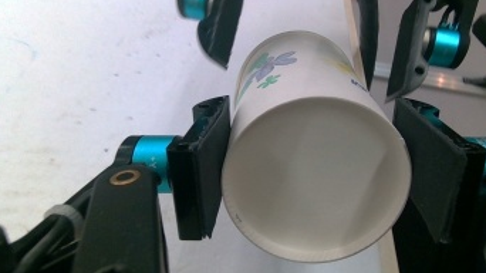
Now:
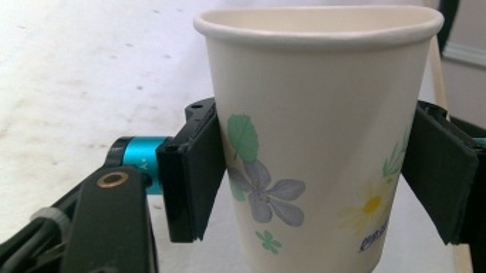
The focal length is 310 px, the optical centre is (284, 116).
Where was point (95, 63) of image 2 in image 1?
[62, 129]
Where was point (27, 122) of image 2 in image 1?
out of view
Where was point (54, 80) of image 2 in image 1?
[23, 149]
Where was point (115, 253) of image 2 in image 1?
on the gripper
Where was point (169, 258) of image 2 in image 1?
out of view
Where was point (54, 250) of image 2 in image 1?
on the gripper
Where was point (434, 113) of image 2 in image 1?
on the gripper
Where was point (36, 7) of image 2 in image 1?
out of view
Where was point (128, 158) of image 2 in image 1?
on the gripper
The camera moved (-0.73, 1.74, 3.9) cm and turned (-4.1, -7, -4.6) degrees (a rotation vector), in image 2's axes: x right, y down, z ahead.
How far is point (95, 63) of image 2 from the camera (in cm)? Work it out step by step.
Match in image 1: (62, 129)
Lens distortion: small
Corrected for the turn = (62, 129) rotated by (4.1, 7, 4.6) degrees = (115, 92)
Parallax in y = 92 − 63 = 29 px
Pixels from centre = 92 − 116 = -24 px
Depth = (focal length × move down − pixels from centre × move ahead) ÷ parallax = (310 × 1.74 − (-24) × 3.9) ÷ 29 = (539.4 − (-93.6)) ÷ 29 = 633 ÷ 29 = 21.8 cm
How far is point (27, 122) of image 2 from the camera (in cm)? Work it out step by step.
Match in image 1: out of view, so can't triangulate
Depth by eye ≈ 18.7 cm
